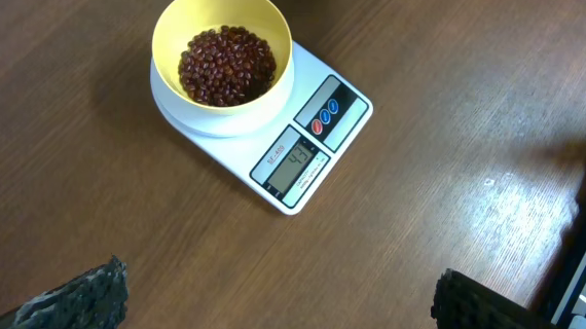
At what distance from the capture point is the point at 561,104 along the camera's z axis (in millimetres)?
406

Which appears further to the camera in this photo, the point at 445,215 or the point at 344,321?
the point at 445,215

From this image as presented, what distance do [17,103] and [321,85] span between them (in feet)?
1.05

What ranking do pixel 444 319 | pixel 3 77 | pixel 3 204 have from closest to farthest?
pixel 444 319, pixel 3 204, pixel 3 77

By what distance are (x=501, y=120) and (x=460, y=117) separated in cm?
5.1

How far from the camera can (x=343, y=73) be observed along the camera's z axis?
387mm

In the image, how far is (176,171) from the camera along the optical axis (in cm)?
34.3

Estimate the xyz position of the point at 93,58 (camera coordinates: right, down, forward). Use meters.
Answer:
(-0.221, -0.118, 0.363)

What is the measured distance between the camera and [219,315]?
315mm

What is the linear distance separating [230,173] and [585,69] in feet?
1.49

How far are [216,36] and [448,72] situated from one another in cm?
27.1

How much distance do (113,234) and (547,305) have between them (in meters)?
0.45

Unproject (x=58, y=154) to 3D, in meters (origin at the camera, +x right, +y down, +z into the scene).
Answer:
(-0.242, -0.010, 0.336)

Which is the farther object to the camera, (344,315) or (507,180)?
(507,180)

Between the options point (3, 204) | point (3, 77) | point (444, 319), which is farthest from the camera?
point (3, 77)

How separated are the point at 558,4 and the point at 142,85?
0.53 metres

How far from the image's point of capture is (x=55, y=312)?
0.07 m

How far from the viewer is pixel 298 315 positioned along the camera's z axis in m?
0.32

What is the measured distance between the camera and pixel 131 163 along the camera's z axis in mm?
340

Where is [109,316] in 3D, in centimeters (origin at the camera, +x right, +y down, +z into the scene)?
(-4.8, 4.0, 8.6)

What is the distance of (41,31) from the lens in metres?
0.36

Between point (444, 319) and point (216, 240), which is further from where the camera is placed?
point (216, 240)

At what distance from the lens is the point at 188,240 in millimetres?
328
